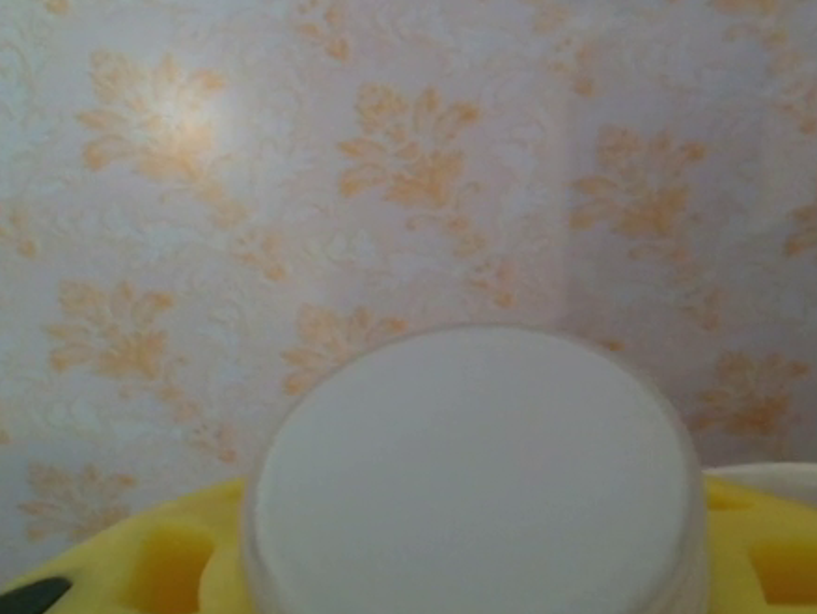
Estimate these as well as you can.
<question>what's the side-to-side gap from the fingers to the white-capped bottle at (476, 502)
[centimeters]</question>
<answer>Left by 0.2 cm</answer>
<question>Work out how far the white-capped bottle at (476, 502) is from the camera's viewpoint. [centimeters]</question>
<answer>5.5 cm</answer>
